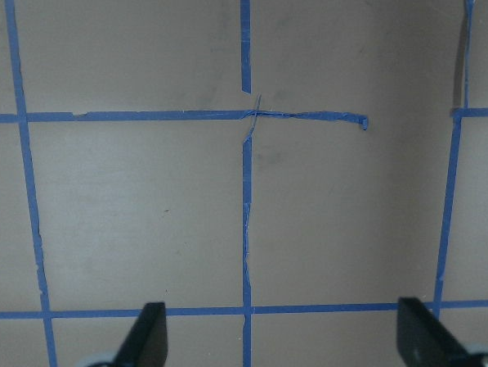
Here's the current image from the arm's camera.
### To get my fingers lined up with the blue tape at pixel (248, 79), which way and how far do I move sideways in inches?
left 0.7

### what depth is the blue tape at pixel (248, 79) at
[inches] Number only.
16.1

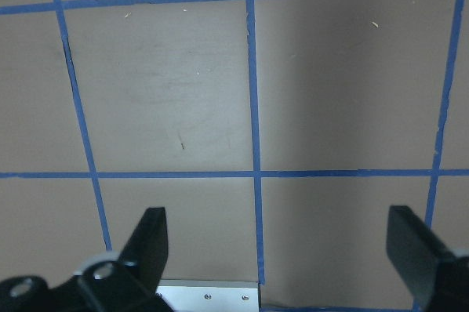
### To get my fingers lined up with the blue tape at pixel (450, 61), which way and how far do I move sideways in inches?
right 8.8

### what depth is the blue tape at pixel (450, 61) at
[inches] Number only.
17.4

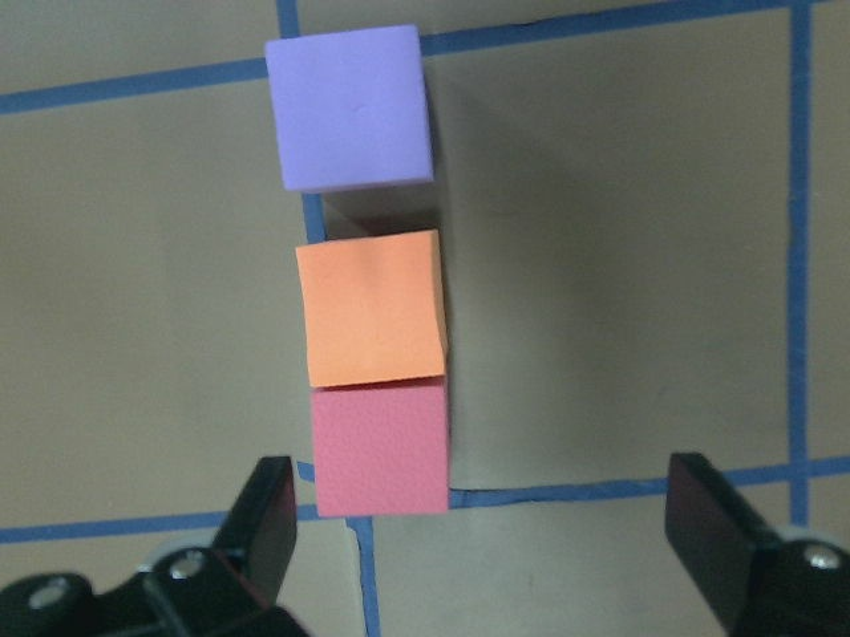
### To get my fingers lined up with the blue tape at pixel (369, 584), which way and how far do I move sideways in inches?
left 2.1

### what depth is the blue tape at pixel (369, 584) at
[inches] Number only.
13.9

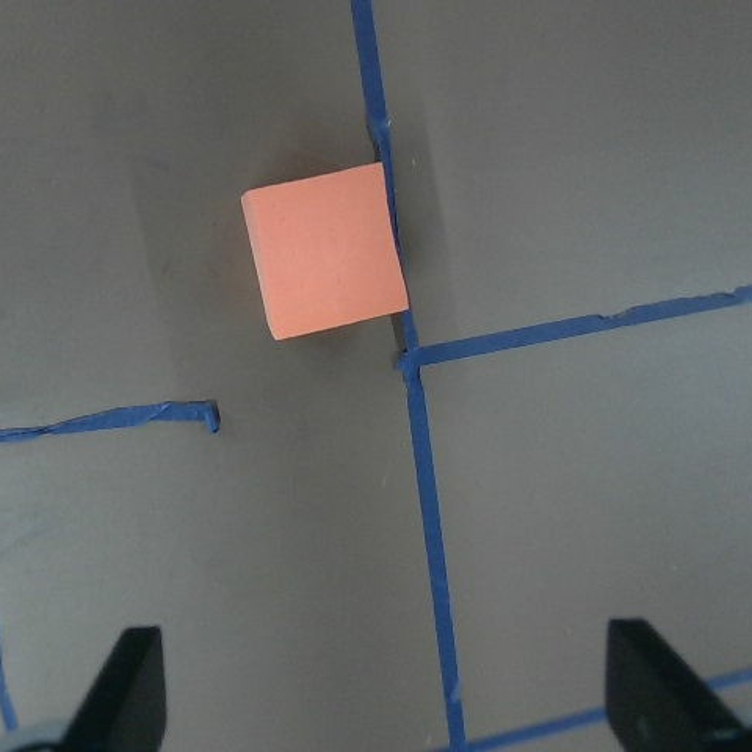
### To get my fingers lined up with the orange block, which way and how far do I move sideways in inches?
left 0.6

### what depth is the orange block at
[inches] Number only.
11.8

